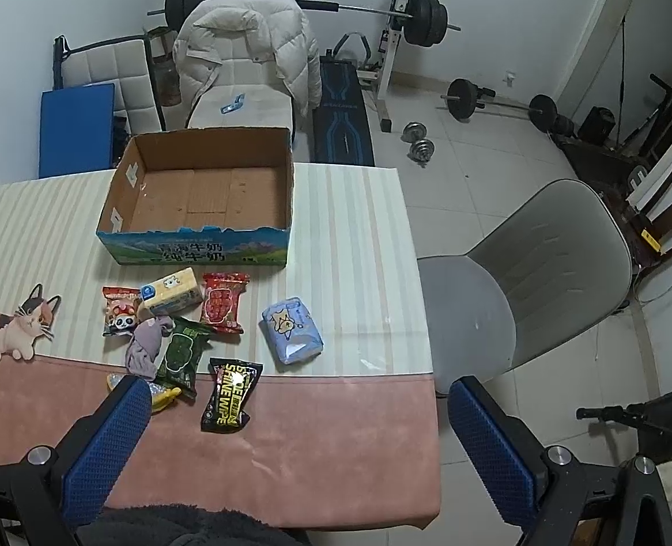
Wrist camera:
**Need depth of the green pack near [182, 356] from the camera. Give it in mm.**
490 mm

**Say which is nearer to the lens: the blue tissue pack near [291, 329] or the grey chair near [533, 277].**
the blue tissue pack

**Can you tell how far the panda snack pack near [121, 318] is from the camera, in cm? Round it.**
51 cm

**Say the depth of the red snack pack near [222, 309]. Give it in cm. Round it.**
55 cm

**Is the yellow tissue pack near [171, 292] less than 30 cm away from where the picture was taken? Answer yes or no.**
no

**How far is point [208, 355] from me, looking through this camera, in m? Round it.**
0.54 m

